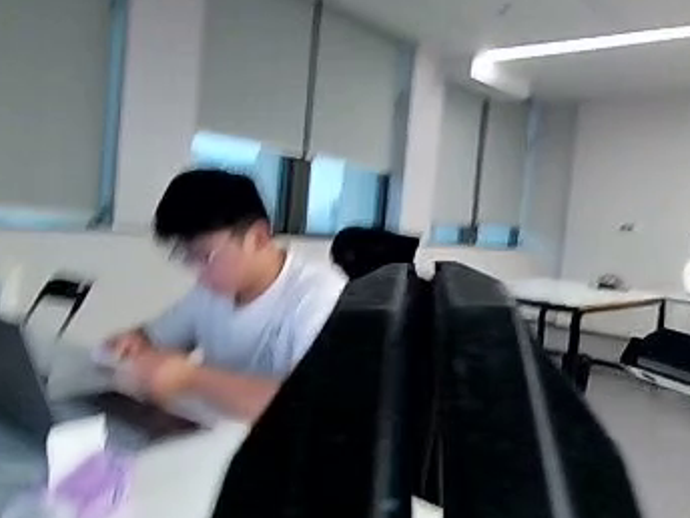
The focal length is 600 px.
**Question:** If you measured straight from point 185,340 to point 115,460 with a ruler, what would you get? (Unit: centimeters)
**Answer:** roughly 57.5 centimeters

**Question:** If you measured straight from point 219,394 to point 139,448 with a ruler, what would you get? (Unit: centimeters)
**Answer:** roughly 18.1 centimeters

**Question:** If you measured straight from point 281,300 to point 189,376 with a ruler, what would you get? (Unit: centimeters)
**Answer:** roughly 22.8 centimeters

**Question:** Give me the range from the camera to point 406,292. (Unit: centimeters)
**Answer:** roughly 8.2 centimeters

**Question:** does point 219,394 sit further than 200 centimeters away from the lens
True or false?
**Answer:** false

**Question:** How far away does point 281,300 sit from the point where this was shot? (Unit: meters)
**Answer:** roughly 1.256 meters

